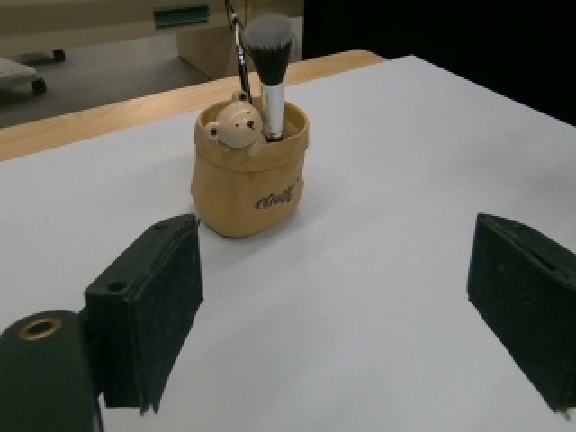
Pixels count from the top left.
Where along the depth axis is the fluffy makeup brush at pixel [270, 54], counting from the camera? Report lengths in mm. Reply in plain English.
From where the picture was taken, the fluffy makeup brush at pixel [270, 54] is about 186 millimetres away.
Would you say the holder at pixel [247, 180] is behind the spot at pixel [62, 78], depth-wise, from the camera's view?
No
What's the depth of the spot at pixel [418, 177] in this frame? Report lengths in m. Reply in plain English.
Measured from the camera, the spot at pixel [418, 177] is 0.37 metres away.
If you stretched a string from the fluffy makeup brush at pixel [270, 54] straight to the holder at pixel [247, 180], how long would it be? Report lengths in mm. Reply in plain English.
The Euclidean distance from the fluffy makeup brush at pixel [270, 54] to the holder at pixel [247, 180] measures 89 millimetres.
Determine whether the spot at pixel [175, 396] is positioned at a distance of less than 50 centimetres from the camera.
Yes
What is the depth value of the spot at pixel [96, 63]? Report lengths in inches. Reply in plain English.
The range from the camera to the spot at pixel [96, 63] is 76 inches.
